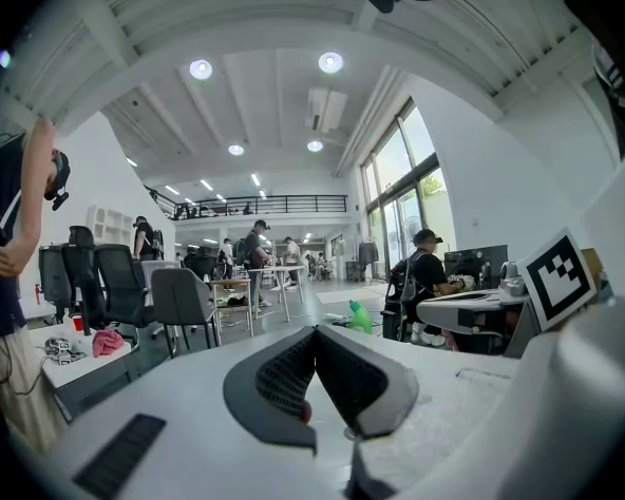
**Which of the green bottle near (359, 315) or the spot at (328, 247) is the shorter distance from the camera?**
green bottle near (359, 315)

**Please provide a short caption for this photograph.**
Gripper view of a busy, high-ceilinged workspace

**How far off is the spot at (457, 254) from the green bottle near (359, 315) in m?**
1.7

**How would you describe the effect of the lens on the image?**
The wide-angle lens bends straight lines into curves and darkens the corners of the image.

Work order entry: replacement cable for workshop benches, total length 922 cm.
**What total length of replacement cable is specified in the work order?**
922 cm

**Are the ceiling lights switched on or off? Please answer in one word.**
On

